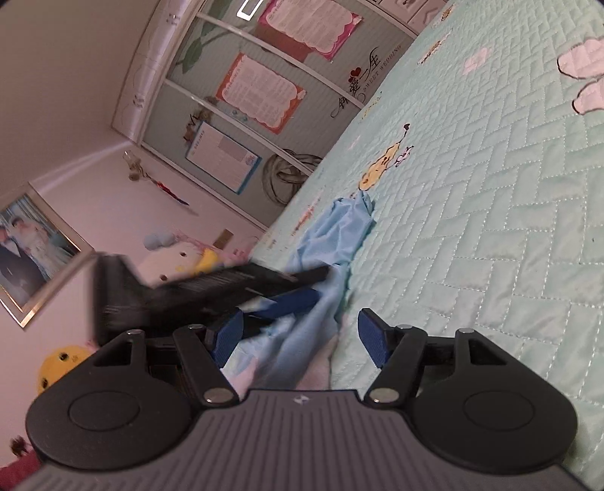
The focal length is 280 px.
Q: Please tell me the depth of point [408, 199] as seen from the camera. I need it in inches. Answer in a sentence.
A: The depth of point [408, 199] is 8.7 inches.
Q: Give the depth of point [254, 29] relative to the camera. I need it in inches. Answer in a sentence.
A: The range from the camera to point [254, 29] is 60.9 inches.
Q: please estimate depth for point [369, 304]
I need it in inches. Answer in a sentence.
A: Relative to the camera, point [369, 304] sits at a depth of 7.1 inches.
Q: What's the depth of point [194, 251] in this frame (inches)? Answer in a sentence.
A: The distance from the camera to point [194, 251] is 55.6 inches.
Q: Which is the more faraway one, point [189, 305] or point [494, 270]? Answer in a sentence.
A: Ranking point [189, 305] and point [494, 270] by depth, the farther comes out as point [189, 305].
Q: Depth reading at point [154, 124] (inches)? Answer in a sentence.
A: The range from the camera to point [154, 124] is 82.8 inches.
